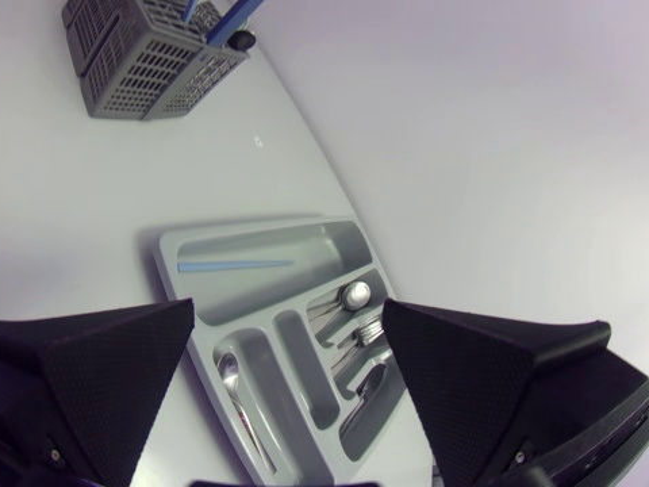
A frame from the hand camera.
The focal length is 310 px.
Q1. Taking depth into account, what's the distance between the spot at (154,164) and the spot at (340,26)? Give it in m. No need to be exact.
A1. About 0.63 m.

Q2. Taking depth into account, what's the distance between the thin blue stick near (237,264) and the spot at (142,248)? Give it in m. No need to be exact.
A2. About 0.11 m.

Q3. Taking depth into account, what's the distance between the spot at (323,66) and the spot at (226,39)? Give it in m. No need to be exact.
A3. About 0.53 m.

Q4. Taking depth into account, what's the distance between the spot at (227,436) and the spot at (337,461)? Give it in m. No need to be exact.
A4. About 0.11 m.

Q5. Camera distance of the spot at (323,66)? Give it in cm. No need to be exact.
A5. The depth is 67 cm.

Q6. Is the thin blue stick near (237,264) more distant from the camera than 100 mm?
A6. Yes

